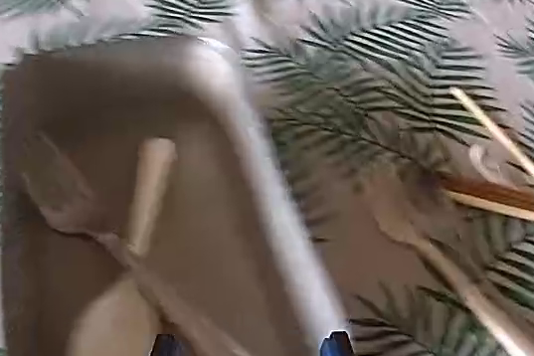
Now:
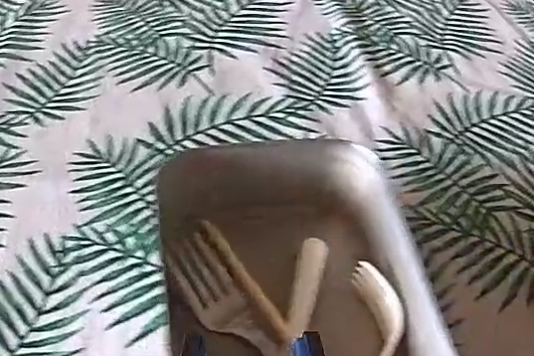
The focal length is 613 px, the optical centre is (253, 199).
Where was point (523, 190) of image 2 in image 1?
[404, 92]
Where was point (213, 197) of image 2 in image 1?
[61, 101]
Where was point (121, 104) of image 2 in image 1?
out of view
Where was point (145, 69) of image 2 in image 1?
[19, 1]
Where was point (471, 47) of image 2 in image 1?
out of view
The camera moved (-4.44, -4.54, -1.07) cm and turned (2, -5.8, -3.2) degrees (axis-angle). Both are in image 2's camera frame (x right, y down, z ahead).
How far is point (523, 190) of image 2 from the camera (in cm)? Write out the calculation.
In image 1: (404, 92)
Lens distortion: too large to triangulate
Depth ≈ 40.1 cm
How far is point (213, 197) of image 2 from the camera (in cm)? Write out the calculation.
In image 1: (61, 101)
Lens distortion: too large to triangulate
Depth ≈ 35.2 cm
